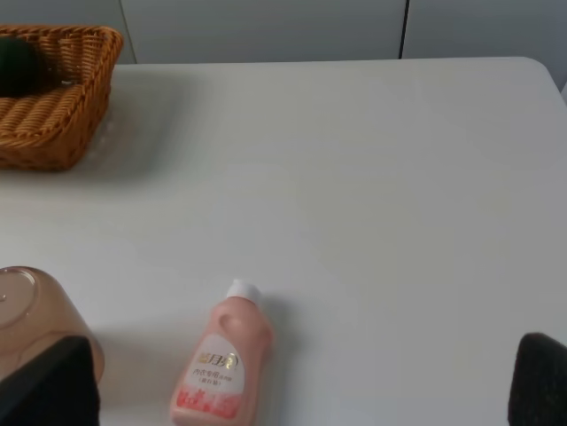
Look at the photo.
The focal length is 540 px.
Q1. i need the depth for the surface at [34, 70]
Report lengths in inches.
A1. I'd estimate 24.0 inches.

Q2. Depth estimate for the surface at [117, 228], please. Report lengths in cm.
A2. Its depth is about 48.3 centimeters.

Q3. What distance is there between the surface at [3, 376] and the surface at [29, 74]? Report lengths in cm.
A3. approx 40.8 centimeters

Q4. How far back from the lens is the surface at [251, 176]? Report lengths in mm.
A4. It's 526 millimeters away.

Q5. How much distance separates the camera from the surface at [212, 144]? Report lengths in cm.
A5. That's 56.1 centimeters.

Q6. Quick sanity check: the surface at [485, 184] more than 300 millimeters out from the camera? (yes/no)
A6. yes

